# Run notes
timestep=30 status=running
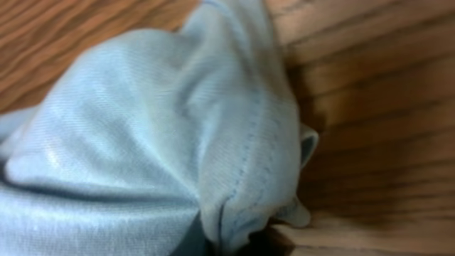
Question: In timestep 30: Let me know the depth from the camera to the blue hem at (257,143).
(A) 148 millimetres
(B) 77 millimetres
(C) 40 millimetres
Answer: B

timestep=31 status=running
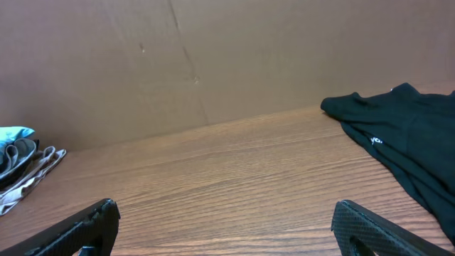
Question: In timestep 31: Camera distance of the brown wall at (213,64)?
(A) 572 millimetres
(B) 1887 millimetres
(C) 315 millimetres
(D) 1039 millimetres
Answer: A

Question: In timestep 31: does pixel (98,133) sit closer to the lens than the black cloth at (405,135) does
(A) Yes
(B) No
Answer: B

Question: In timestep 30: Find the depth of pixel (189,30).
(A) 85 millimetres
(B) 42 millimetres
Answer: A

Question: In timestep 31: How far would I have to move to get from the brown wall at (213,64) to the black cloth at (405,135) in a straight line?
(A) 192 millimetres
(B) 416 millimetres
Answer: B

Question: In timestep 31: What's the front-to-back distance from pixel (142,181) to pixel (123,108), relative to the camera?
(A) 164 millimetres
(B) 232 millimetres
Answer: A

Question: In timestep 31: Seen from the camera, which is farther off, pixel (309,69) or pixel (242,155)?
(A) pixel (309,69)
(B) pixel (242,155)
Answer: A

